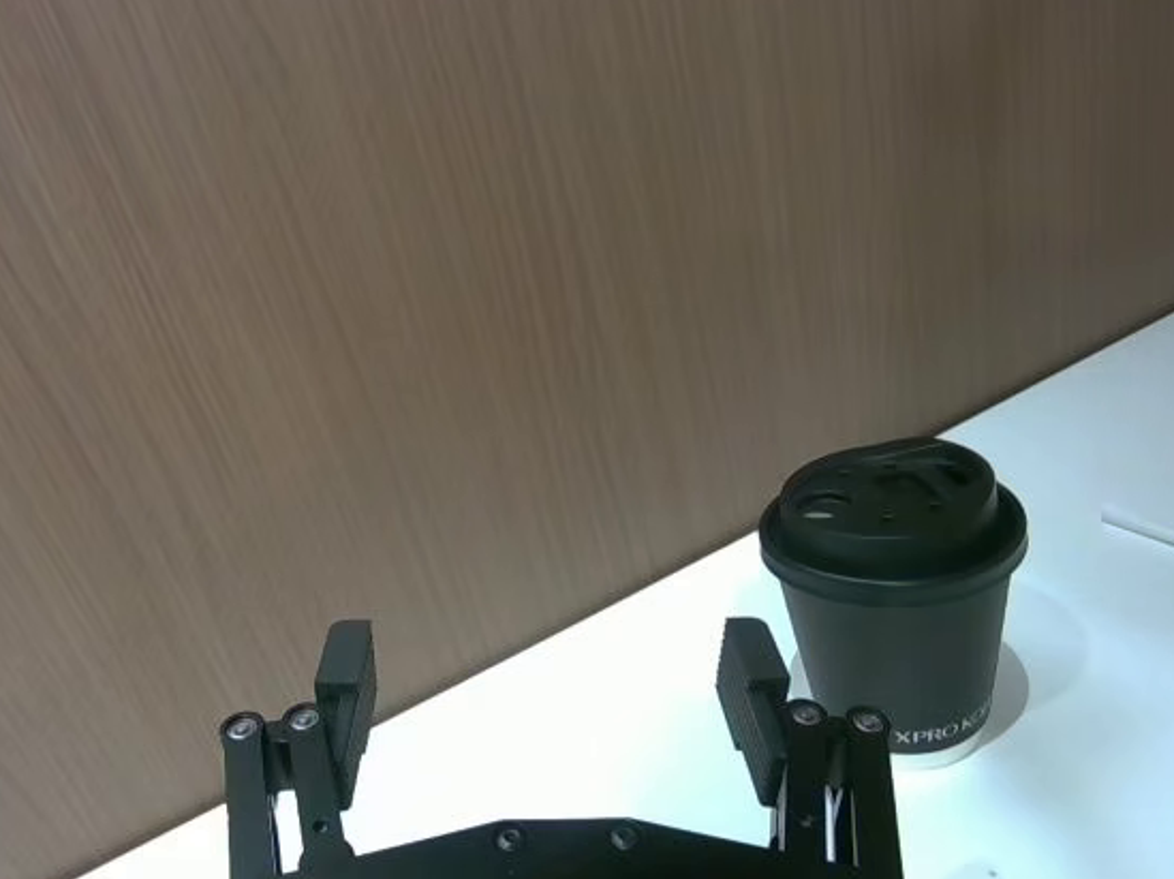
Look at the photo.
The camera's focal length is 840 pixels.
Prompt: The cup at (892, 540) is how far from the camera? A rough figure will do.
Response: 27 cm.

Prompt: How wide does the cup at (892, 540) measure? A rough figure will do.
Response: 8 cm.

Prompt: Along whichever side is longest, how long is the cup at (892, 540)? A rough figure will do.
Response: 12 cm.

